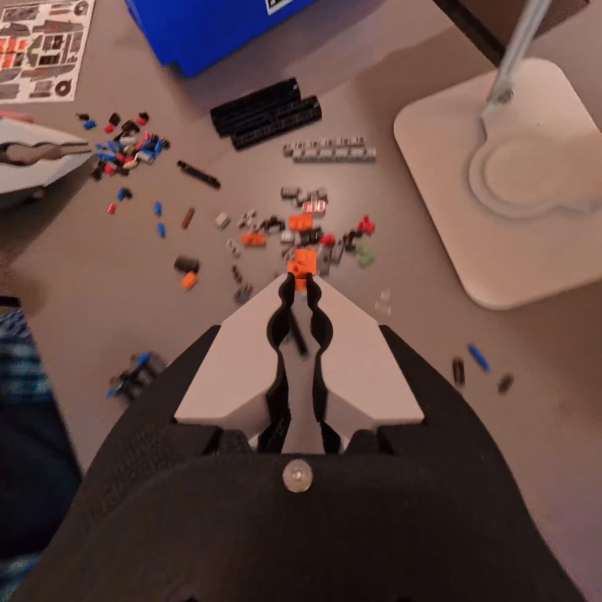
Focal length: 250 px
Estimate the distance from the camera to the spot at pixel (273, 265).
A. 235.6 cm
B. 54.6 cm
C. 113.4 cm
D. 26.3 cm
D
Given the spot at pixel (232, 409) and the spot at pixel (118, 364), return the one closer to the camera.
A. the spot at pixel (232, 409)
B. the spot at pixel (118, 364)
A
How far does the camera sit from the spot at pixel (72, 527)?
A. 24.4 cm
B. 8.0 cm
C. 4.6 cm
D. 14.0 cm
C
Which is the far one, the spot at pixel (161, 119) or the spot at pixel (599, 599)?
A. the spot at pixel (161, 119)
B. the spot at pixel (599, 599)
A
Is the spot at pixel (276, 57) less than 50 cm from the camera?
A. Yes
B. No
A
